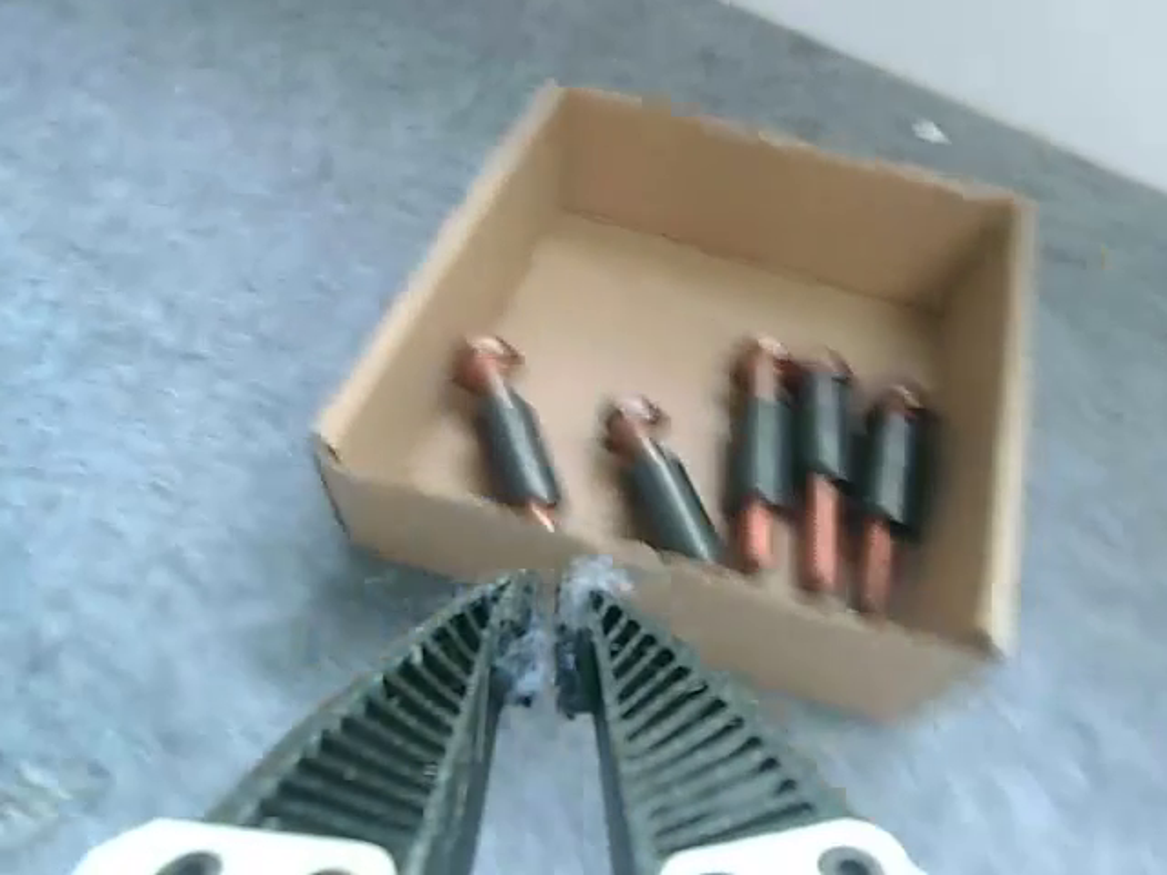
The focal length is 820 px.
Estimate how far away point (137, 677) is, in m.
0.20
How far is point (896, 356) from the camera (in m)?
0.27
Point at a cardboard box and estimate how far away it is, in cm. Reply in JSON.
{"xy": [629, 236], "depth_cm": 29.1}
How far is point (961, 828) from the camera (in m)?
0.19
